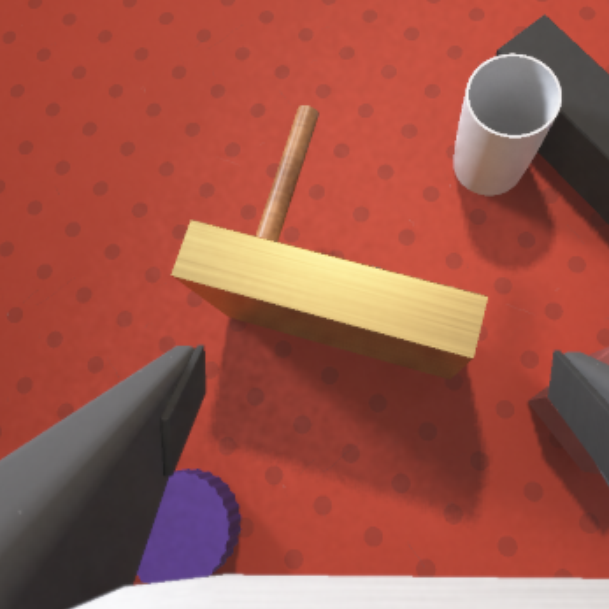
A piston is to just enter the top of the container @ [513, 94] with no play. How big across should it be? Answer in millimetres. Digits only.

39

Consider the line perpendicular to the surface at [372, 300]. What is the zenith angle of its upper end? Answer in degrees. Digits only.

0

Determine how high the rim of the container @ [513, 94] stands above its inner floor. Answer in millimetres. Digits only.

66

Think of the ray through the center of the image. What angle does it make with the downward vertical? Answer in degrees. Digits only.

14

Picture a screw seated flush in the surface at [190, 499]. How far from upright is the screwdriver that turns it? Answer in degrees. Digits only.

0

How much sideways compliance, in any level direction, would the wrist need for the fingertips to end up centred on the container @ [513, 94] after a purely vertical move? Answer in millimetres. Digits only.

142

